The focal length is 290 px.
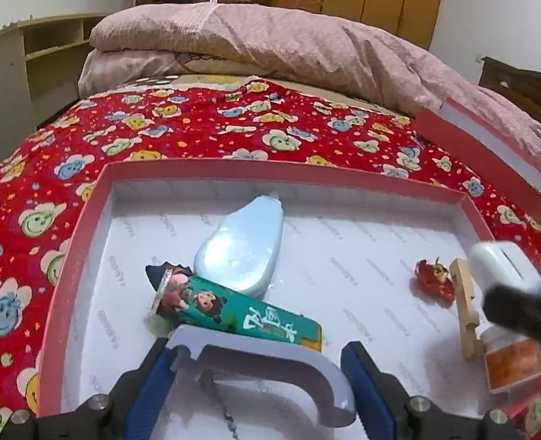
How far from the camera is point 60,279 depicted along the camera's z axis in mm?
103

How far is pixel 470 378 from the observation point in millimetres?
133

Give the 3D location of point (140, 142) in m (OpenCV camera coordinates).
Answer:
(-0.124, -0.079, 0.257)

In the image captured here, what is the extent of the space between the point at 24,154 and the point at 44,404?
1.003ft

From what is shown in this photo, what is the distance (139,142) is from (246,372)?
0.239 m

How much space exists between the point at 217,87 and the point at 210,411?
0.480 meters

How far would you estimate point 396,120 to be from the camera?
20.05 inches

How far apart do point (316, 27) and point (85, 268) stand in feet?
2.550

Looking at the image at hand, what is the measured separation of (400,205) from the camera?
0.213 meters

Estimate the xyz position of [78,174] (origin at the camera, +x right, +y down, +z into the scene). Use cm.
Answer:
(-16.0, -4.5, 20.7)

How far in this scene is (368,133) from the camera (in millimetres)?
381

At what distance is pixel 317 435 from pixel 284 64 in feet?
2.294

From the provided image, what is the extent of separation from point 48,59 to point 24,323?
1.562 m

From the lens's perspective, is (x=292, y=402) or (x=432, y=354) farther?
(x=432, y=354)

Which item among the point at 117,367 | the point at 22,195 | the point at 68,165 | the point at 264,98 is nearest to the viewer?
the point at 117,367

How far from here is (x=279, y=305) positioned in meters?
0.148

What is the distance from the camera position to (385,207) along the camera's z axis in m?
0.213

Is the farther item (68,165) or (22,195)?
(68,165)

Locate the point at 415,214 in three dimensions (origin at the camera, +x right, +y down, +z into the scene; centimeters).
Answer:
(11.8, -0.9, 21.9)

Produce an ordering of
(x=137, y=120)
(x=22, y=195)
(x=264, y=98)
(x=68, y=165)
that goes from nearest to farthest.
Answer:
1. (x=22, y=195)
2. (x=68, y=165)
3. (x=137, y=120)
4. (x=264, y=98)

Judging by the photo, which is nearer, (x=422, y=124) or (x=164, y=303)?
(x=164, y=303)

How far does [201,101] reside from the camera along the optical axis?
14.61 inches

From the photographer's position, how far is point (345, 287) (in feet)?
0.537
